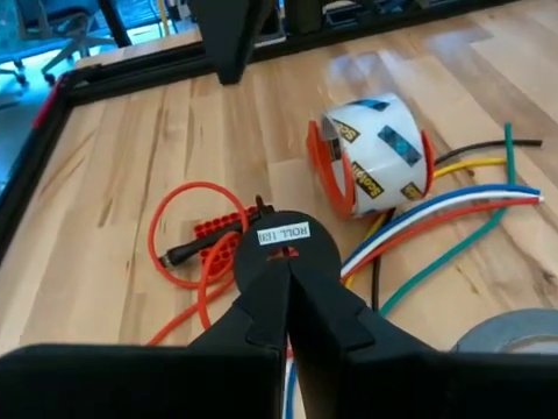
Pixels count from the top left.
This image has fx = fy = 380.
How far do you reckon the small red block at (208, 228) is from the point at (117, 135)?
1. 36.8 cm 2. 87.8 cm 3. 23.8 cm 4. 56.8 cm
3
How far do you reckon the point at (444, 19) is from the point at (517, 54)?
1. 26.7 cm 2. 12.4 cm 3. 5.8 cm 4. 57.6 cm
2
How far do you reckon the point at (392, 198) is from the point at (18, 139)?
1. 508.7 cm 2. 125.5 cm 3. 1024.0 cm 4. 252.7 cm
4
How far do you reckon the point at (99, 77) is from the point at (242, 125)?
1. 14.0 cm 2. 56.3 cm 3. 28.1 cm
3
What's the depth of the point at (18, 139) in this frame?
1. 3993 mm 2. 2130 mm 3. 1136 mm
2
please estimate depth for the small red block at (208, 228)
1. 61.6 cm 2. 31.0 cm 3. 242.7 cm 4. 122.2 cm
2
